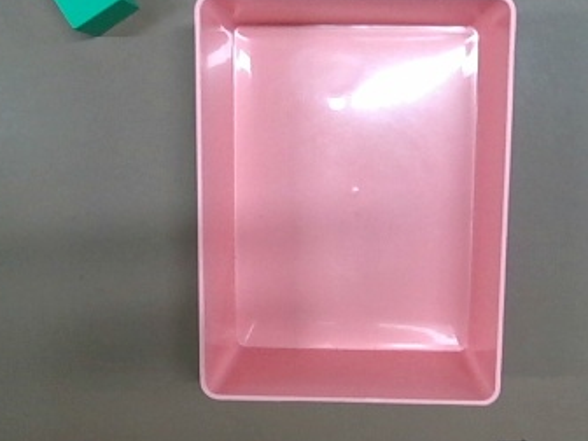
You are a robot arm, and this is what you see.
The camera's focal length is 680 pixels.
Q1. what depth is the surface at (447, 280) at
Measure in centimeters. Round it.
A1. 62cm, roughly.

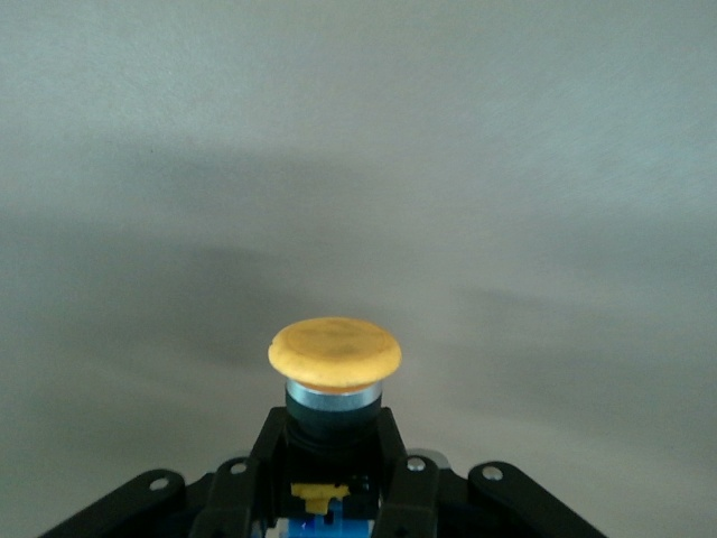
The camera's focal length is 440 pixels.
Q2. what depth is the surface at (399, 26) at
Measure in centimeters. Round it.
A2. 23cm, roughly.

